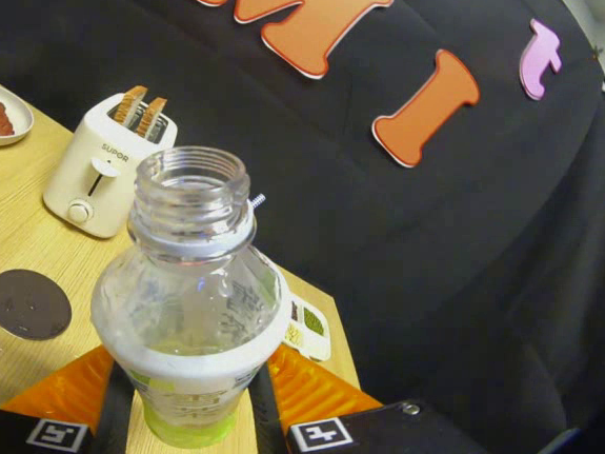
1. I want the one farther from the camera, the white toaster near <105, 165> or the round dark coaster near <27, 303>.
white toaster
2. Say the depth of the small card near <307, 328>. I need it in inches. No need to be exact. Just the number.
23
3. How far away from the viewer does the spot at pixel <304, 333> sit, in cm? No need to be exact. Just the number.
57
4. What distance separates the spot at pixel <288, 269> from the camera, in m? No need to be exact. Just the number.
0.79
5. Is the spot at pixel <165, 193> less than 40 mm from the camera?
no
